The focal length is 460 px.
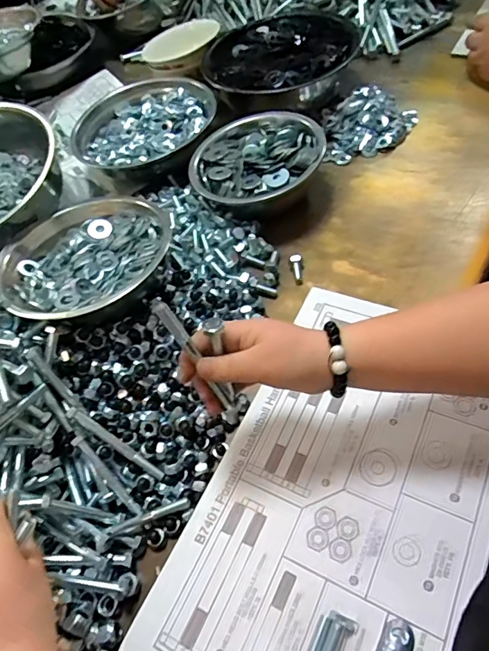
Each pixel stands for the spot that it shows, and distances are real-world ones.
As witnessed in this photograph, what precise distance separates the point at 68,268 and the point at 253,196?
23.4 centimetres

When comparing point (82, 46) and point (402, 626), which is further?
point (82, 46)

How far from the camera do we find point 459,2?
0.873 meters

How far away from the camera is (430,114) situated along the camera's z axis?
703mm

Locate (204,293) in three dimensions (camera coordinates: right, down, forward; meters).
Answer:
(-0.044, -0.035, 0.505)

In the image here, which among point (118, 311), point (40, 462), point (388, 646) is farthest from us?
point (118, 311)

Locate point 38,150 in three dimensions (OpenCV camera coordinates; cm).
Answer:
(-27.2, -23.0, 61.0)

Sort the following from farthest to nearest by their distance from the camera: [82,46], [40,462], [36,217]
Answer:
[82,46]
[36,217]
[40,462]

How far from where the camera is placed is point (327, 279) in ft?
1.793

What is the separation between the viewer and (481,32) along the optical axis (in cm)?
68.1

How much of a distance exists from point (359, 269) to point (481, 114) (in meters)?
0.344

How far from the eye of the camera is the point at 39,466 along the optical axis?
39.9cm

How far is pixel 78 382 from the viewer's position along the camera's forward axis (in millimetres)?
452

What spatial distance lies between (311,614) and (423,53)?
0.866 m

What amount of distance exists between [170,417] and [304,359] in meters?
0.174

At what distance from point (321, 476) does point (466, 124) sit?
1.818 ft

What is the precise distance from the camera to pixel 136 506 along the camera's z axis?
0.411 m

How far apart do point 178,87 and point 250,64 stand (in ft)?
0.394

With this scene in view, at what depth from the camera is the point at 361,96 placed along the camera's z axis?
0.713 metres

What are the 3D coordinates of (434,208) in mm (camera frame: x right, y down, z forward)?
(238, -147, 582)

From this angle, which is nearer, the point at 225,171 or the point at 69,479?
the point at 69,479

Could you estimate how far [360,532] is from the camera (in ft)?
1.214

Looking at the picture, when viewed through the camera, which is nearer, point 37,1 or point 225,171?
point 225,171
